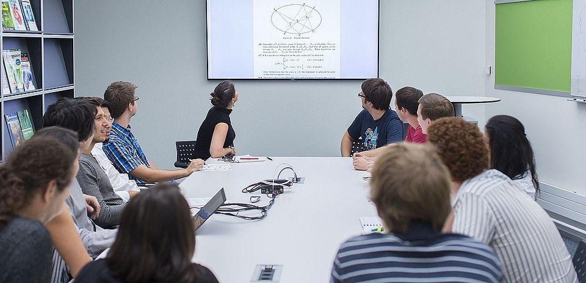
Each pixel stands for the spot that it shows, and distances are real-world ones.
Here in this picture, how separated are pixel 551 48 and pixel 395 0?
165cm

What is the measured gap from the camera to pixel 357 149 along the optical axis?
508 cm

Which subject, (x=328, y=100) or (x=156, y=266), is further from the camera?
(x=328, y=100)

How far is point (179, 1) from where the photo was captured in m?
5.99

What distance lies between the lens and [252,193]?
3316mm

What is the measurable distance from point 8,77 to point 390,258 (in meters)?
3.16

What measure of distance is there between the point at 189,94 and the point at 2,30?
8.60 ft

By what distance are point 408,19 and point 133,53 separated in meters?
2.75

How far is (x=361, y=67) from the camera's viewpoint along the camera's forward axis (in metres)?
5.99

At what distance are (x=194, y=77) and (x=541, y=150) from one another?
10.8 feet

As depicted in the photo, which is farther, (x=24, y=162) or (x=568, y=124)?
(x=568, y=124)

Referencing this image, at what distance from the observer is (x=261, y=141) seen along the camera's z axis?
20.3 ft

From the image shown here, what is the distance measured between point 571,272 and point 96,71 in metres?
5.16

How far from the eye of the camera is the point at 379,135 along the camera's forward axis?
4688 mm

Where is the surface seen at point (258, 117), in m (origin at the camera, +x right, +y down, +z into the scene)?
(-0.35, -0.24, 6.14)

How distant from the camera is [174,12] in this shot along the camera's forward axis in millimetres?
6008

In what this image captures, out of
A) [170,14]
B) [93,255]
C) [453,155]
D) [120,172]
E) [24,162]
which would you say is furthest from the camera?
[170,14]

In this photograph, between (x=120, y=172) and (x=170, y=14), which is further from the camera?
(x=170, y=14)

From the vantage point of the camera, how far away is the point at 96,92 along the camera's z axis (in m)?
6.15

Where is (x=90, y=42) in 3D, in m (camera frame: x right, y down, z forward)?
(-2.02, -0.99, 6.08)

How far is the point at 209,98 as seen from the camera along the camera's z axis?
6.07m

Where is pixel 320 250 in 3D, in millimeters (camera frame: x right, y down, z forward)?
(102, 413, 2291)

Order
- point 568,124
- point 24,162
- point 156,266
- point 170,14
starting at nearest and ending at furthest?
point 156,266, point 24,162, point 568,124, point 170,14
